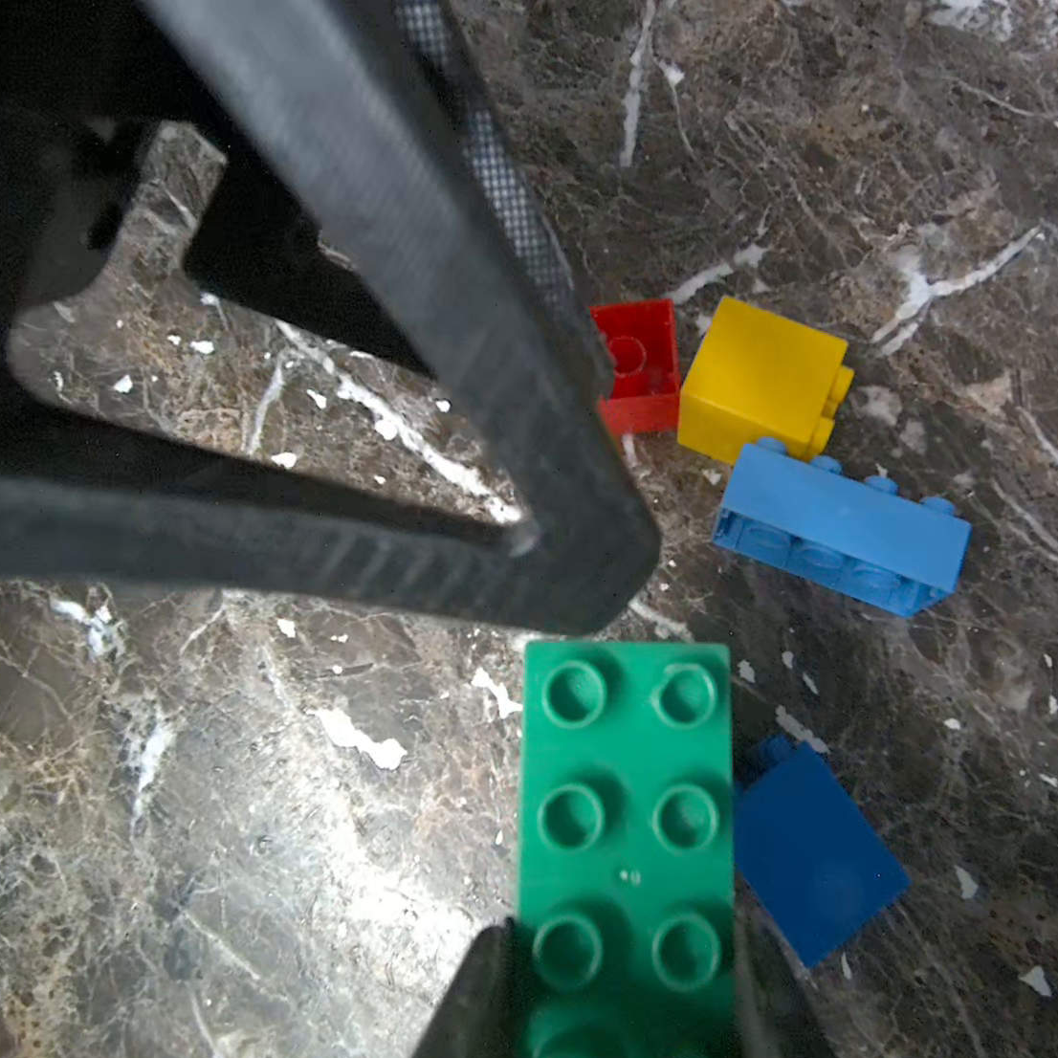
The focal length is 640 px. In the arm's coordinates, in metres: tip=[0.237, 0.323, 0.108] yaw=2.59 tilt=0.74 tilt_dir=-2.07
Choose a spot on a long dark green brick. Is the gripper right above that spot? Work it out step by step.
Long dark green brick: at (628, 796)
Going straight down, the gripper lands at: (615, 957)
Error right in the picture ~ 0.002 m
Error up in the picture ~ 0.021 m
Picture right, in the arm's axes = (cos(yaw), sin(yaw)) = (cos(2.59), sin(2.59)) = (-0.852, 0.524)
Picture up, in the arm's axes = (-sin(yaw), cos(yaw)) = (-0.524, -0.852)
Move = error right * picture right + error up * picture up = 0.002 * (-0.852, 0.524) + 0.021 * (-0.524, -0.852) = (-0.013, -0.017) m
Target = tip + move = (0.237, 0.323) + (-0.013, -0.017) = (0.224, 0.306) m
Distance to move = sqrt((-0.013)**2 + (-0.017)**2) = 0.021 m
Lined up (within 0.02 m)? 0.021 >= 0.02, so no
